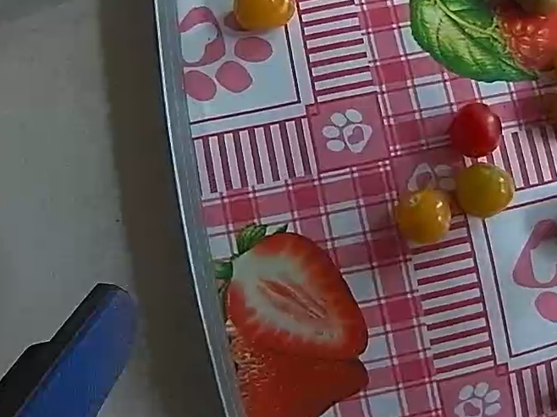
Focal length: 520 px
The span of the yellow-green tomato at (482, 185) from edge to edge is 0.02m.
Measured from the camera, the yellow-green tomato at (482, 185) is 0.19m away.
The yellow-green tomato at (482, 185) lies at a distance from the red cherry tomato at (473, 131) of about 0.02m.
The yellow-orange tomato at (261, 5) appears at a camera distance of 0.20m.
